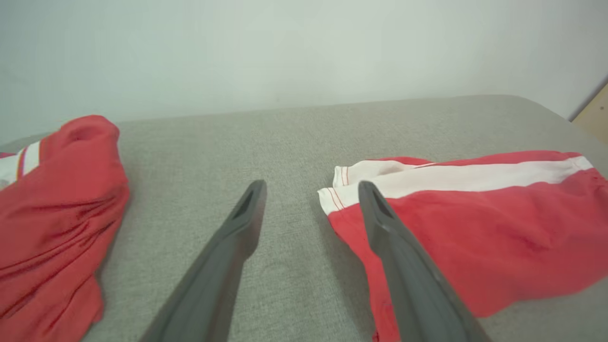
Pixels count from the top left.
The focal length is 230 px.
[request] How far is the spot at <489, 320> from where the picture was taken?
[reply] 0.176 m
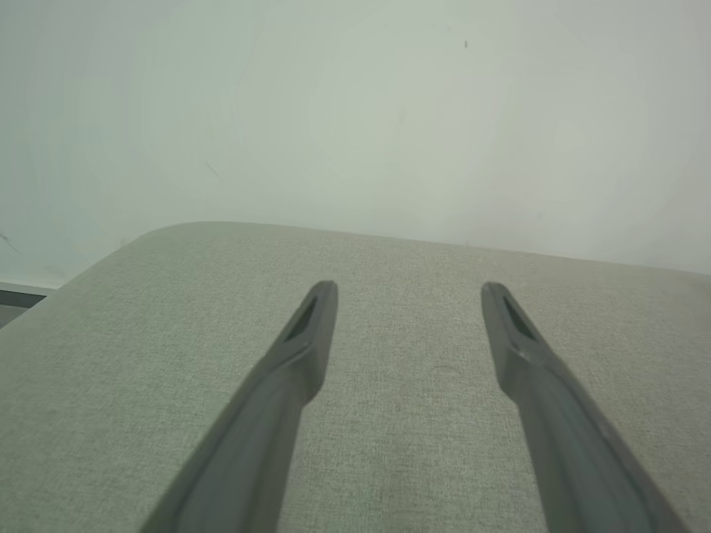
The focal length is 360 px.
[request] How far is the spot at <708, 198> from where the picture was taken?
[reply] 0.560 m
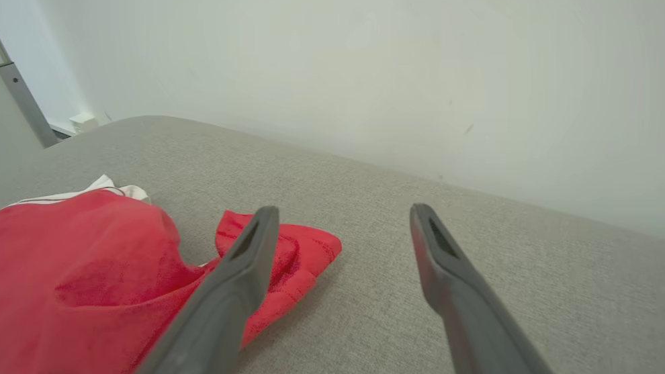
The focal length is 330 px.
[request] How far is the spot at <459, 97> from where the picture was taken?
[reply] 0.461 m
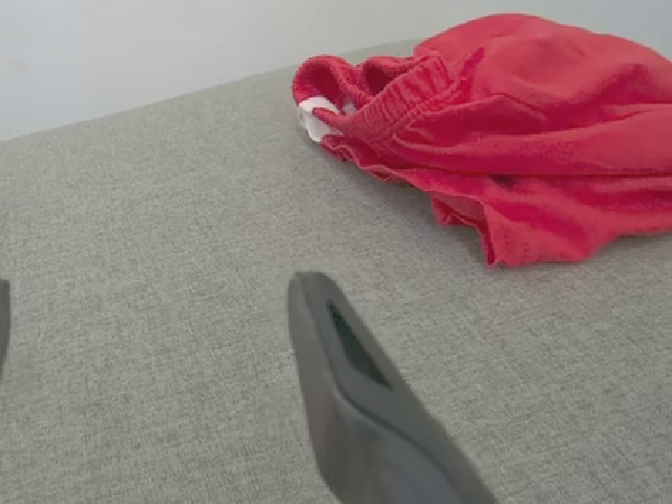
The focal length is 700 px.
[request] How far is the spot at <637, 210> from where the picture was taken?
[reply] 0.281 m
